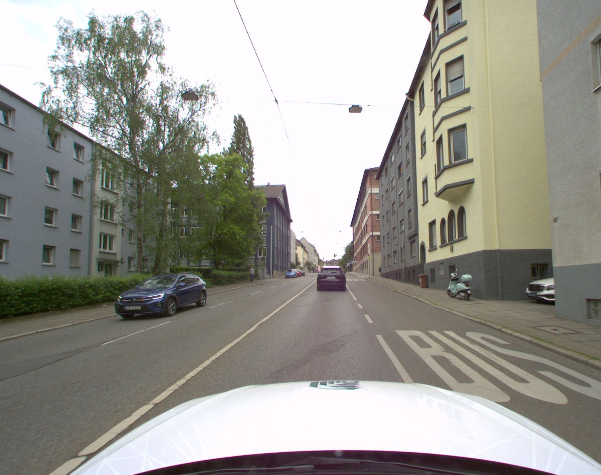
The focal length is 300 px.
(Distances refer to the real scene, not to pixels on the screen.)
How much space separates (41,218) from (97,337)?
1965 cm

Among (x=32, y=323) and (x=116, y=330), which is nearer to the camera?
(x=116, y=330)

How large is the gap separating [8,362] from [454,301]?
13.6 meters

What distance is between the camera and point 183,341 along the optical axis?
22.2 ft

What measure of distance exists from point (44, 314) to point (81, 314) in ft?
3.67

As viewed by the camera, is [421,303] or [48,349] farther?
[421,303]

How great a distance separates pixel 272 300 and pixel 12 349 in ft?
28.8

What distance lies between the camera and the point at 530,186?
1238cm

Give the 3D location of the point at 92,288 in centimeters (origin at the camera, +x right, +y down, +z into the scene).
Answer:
(-886, 223, 1401)

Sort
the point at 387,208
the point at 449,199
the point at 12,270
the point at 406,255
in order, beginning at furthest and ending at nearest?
the point at 387,208
the point at 406,255
the point at 12,270
the point at 449,199

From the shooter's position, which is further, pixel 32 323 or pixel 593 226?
pixel 32 323

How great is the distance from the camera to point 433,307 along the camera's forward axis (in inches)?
449

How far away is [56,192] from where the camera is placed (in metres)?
24.3

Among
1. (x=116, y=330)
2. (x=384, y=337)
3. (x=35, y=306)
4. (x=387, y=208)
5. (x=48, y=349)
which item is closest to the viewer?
(x=384, y=337)

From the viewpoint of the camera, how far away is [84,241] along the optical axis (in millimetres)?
26296

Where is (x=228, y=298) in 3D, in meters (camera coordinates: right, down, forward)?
(-3.83, 3.36, 17.01)

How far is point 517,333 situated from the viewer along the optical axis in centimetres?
625

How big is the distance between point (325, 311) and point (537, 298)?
8.08m

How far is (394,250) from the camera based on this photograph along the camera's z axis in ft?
103

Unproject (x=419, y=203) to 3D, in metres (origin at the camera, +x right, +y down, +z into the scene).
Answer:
(8.88, -2.50, 22.08)

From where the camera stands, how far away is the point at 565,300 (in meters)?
7.46

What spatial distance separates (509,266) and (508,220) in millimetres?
1929

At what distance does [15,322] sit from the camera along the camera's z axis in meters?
10.6
